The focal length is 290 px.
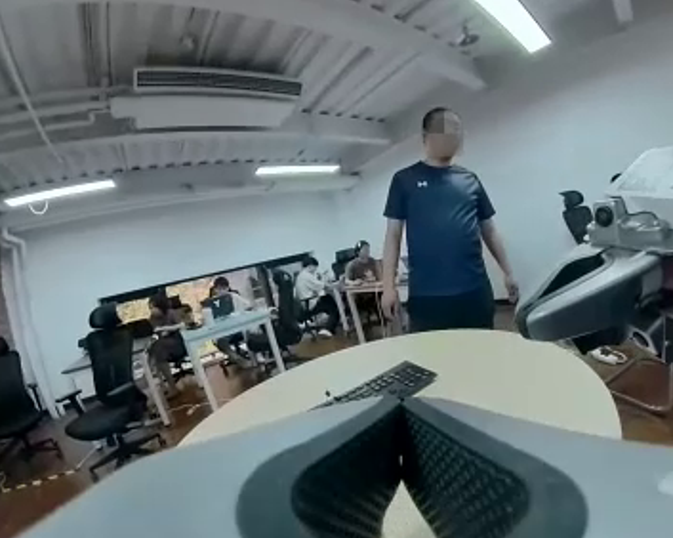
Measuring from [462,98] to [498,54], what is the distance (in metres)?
0.653

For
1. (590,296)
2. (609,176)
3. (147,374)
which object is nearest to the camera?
(590,296)

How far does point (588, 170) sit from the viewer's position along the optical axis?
197.0cm

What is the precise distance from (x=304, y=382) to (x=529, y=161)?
2955 mm

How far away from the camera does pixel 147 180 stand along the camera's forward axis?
11.857 feet

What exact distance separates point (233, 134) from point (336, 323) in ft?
9.237

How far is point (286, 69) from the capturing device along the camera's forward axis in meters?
2.472

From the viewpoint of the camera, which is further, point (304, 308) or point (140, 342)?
point (304, 308)

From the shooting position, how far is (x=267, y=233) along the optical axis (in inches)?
178.99

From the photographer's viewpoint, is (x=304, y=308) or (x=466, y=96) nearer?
(x=466, y=96)

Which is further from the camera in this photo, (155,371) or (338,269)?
(338,269)

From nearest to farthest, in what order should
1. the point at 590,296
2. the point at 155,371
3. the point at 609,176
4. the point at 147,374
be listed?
the point at 590,296
the point at 609,176
the point at 147,374
the point at 155,371

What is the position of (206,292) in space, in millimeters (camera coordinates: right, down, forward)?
(-1856, 342, 4097)

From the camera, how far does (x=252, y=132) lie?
2.989m

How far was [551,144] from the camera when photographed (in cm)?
218.8

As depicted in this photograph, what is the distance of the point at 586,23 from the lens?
1531mm

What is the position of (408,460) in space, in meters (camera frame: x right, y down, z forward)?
(0.025, 0.074, 0.097)

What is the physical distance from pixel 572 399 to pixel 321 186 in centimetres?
462.1

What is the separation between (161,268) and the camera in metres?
3.856

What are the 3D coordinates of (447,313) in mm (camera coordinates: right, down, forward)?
(491, 206, 1224)

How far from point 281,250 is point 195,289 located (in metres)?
1.388

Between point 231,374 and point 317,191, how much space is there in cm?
315.3

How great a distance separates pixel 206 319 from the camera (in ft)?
8.715
